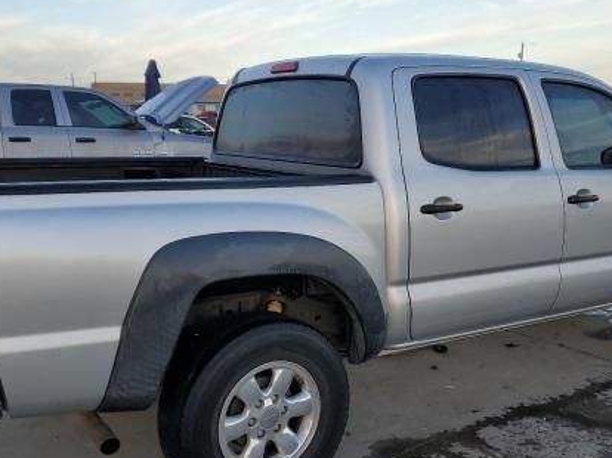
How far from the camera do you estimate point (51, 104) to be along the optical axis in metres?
9.05

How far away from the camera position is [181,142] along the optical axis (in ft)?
31.8

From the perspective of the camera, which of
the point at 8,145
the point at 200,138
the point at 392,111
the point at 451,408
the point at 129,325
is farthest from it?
the point at 200,138

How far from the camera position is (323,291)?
3.06 m

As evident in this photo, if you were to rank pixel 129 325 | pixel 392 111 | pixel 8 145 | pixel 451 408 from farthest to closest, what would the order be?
pixel 8 145 → pixel 451 408 → pixel 392 111 → pixel 129 325

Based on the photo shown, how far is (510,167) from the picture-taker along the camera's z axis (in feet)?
11.7

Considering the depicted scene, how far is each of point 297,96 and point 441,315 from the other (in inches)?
53.4

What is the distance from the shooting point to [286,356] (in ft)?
9.15

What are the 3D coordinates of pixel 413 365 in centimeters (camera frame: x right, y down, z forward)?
(70, 89, 450)

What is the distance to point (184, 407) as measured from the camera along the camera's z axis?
2.60 meters

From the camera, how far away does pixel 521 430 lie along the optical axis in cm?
358

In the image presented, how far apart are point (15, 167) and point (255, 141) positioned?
1358mm

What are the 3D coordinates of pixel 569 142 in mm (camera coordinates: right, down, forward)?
(1455, -476, 3841)

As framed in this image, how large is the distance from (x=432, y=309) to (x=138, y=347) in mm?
1417

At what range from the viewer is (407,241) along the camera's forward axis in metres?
3.10

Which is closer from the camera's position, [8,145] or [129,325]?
[129,325]

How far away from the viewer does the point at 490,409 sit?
3838 millimetres

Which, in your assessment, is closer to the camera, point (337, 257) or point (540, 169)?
point (337, 257)

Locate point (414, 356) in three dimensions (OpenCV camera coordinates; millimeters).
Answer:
(736, 866, 4666)

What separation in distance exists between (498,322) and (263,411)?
144 centimetres

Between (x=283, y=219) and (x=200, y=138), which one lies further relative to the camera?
(x=200, y=138)

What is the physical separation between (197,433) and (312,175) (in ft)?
4.14

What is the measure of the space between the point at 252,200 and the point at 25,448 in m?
1.76
